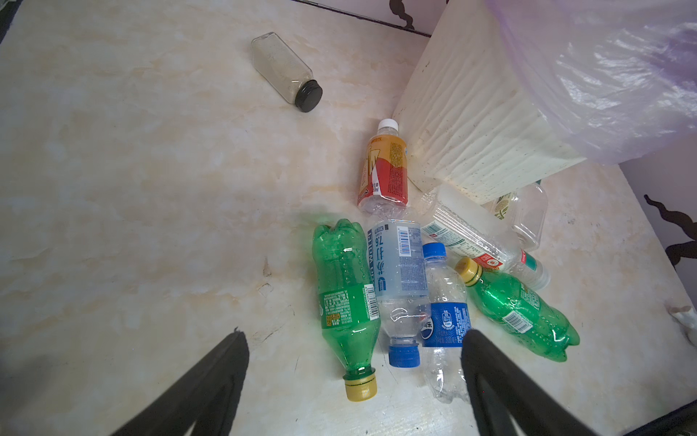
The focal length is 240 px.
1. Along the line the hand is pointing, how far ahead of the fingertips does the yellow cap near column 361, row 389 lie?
Roughly 6.5 cm.
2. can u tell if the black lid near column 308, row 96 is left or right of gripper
left
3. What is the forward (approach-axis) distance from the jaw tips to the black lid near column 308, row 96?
The black lid near column 308, row 96 is 30.6 cm ahead.
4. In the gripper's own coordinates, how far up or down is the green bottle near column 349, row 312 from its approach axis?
Move the gripper 9.2 cm down.
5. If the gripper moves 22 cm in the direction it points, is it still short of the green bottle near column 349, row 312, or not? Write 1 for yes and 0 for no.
0
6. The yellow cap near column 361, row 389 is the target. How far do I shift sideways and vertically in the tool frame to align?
Move the gripper 0.9 cm right and 14.7 cm down.
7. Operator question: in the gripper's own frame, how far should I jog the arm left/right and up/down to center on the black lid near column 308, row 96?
Aligning the claw with the black lid near column 308, row 96 in the gripper frame takes 5.9 cm left and 6.8 cm up.
